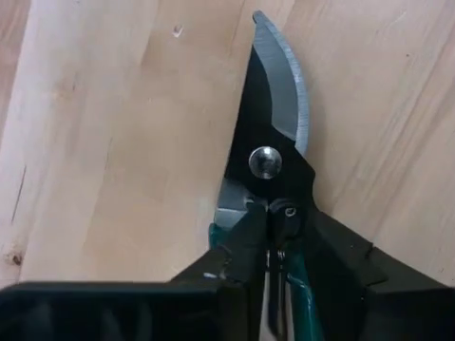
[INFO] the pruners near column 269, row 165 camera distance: 10.4 cm.
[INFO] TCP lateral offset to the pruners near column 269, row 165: Left 0.6 cm.
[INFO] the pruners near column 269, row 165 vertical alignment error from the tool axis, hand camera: Up 2.2 cm.
